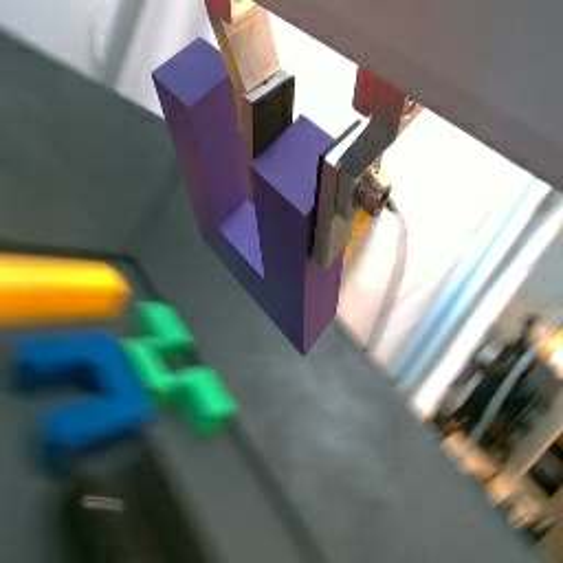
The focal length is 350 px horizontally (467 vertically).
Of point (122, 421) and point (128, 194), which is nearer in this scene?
point (122, 421)

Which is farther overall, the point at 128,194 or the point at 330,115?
the point at 330,115

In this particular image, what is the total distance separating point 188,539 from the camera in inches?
11.94

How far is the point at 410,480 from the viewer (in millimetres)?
447

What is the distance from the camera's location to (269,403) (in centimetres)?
48.8

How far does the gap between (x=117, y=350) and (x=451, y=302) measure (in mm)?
461

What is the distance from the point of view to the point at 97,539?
0.251 meters

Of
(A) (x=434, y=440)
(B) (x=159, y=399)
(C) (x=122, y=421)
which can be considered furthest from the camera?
(A) (x=434, y=440)

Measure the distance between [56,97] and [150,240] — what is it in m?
0.206

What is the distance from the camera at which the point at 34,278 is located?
0.376 metres

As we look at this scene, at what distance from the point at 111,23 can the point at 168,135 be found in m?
0.498

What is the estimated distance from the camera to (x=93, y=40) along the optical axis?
93.2cm

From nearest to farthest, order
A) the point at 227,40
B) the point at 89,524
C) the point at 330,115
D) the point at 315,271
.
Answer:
1. the point at 227,40
2. the point at 315,271
3. the point at 89,524
4. the point at 330,115

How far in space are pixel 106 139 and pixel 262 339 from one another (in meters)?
0.344

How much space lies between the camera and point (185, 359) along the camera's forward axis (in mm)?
510

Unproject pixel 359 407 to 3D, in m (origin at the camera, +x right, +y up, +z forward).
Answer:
(0.120, -0.131, 0.486)

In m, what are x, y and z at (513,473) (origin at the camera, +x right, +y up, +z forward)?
(1.877, -1.122, 2.681)

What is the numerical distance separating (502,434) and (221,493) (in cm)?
369.0

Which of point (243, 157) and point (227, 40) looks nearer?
point (227, 40)

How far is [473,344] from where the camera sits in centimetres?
50.8

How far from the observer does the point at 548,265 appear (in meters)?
1.736

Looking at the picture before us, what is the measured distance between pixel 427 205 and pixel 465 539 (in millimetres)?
362

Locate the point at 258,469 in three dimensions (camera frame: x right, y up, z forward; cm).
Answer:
(-2.2, -18.4, 45.4)
